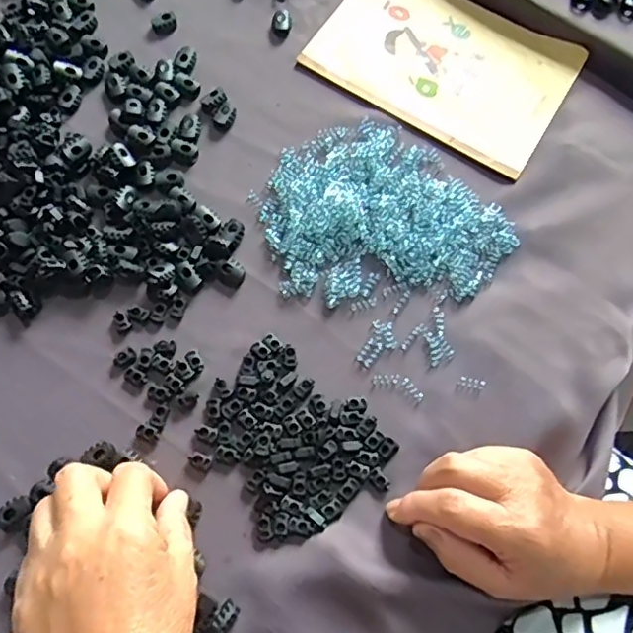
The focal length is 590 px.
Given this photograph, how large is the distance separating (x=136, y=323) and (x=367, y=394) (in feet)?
0.556

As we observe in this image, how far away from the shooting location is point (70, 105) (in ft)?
1.515

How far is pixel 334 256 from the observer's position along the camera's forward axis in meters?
0.439

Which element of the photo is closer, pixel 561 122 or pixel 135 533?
pixel 135 533

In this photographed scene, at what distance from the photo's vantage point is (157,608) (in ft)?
0.970

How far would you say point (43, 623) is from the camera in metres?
0.290

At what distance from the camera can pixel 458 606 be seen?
384 mm

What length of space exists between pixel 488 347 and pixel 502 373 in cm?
2.0

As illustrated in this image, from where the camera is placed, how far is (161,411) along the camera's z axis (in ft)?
1.313

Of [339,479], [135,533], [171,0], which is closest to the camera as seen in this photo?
[135,533]

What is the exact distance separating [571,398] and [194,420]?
0.264 metres

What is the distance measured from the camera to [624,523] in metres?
0.393

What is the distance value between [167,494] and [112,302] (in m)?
0.141

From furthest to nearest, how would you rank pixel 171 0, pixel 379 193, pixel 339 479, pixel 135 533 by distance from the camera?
pixel 171 0
pixel 379 193
pixel 339 479
pixel 135 533

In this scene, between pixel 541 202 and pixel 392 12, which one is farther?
pixel 392 12

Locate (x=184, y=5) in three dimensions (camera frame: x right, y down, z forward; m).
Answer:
(-0.116, -0.274, 0.499)

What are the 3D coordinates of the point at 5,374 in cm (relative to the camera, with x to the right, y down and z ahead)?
(-21.1, 3.8, 40.4)

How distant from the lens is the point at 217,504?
0.393 meters

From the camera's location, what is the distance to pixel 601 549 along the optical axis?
0.378 metres

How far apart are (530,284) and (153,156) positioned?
0.303m

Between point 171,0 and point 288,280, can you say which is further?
point 171,0

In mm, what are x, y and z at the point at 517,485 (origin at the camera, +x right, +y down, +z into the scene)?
(118, 98, 360)

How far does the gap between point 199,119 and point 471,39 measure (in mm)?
250
